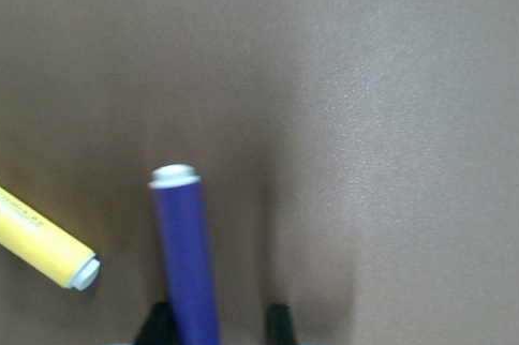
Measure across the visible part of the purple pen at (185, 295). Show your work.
Real size ≈ 1.4 cm
Opposite edges: (169, 298), (212, 292)
Size in the image = √((212 − 169)² + (298 − 292)²) = 43 px
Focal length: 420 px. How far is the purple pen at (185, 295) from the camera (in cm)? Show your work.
Depth = focal length × real size ÷ size in the image = 420 × 1.4 ÷ 43 = 13.7 cm
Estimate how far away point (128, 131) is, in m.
0.145
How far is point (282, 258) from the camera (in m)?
0.148
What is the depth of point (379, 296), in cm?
14.9
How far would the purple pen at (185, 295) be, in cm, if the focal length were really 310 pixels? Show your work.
Depth = focal length × real size ÷ size in the image = 310 × 1.4 ÷ 43 = 10.1 cm
